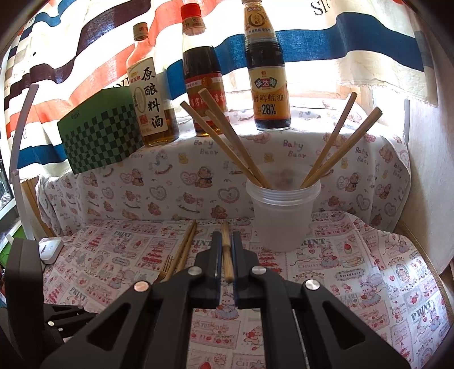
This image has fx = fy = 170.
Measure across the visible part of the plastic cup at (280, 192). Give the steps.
Real span ≈ 12.9 cm
Edge pixels: (264, 247), (290, 163)
Span in pixels = √((290 - 264)² + (247 - 163)²) = 88 px
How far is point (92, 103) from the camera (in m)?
0.20
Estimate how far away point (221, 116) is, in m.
0.14
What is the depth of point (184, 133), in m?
0.32
